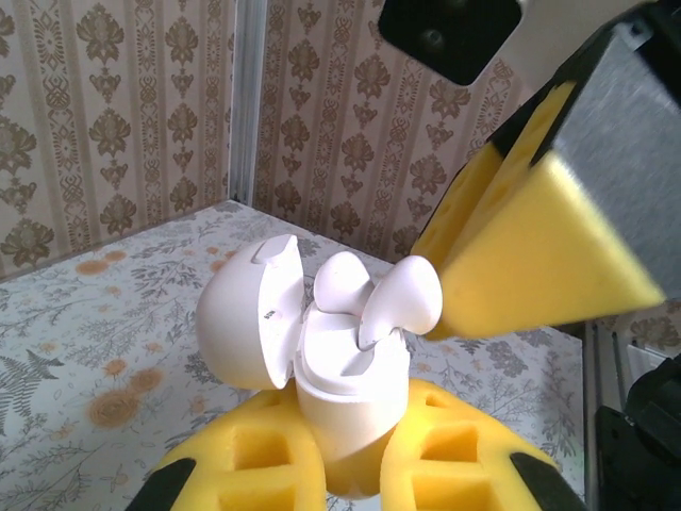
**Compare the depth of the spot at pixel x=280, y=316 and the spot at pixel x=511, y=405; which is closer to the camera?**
The spot at pixel x=280, y=316

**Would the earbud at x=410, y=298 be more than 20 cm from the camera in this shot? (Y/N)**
N

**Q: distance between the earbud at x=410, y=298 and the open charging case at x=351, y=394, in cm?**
Approx. 2.0 cm

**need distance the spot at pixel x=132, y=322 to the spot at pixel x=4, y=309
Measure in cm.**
Approx. 14.5 cm

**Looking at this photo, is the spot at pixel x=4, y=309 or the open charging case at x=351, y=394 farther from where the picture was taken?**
The spot at pixel x=4, y=309

